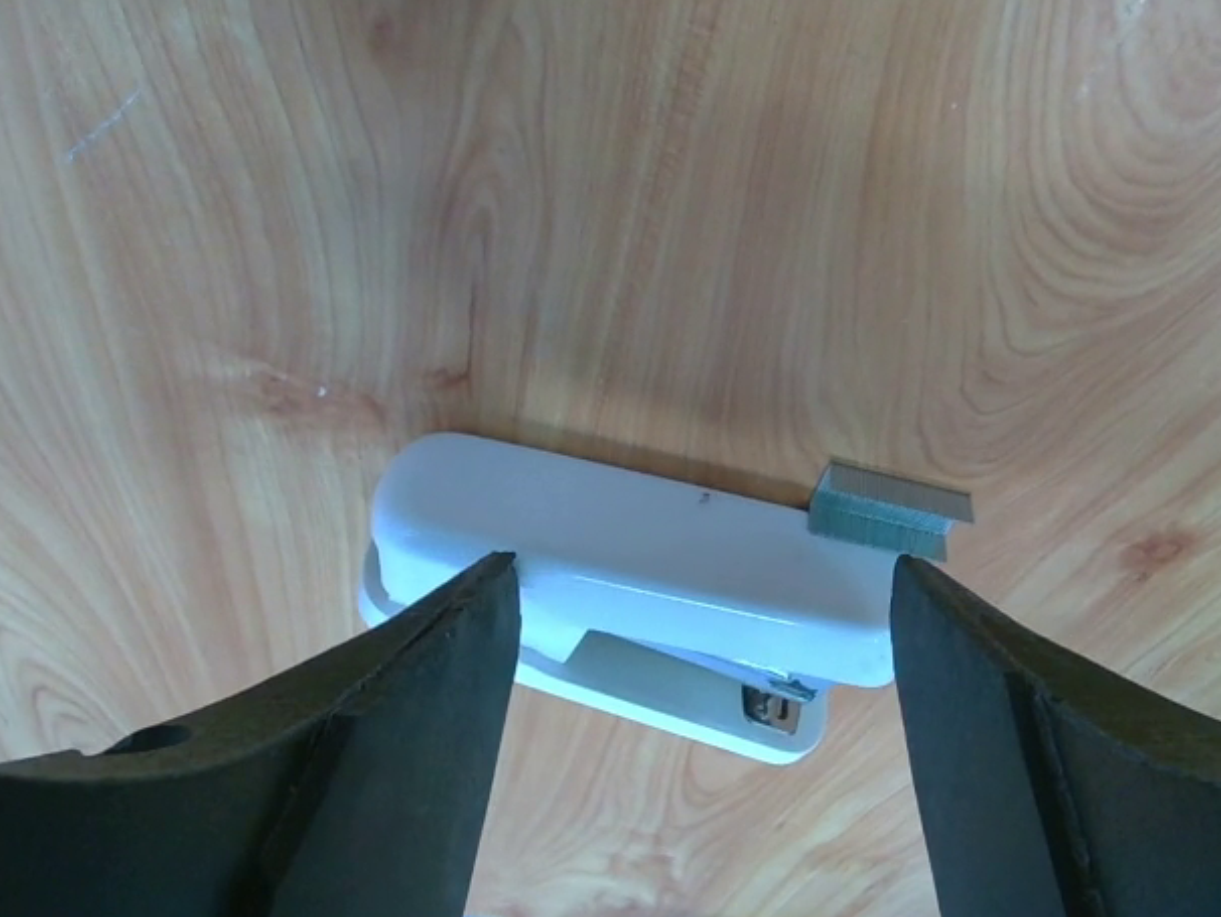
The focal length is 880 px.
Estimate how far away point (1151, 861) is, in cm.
6.2
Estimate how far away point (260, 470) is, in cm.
18.3
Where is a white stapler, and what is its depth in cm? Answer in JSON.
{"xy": [706, 611], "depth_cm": 15.1}
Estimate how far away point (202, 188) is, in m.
0.14
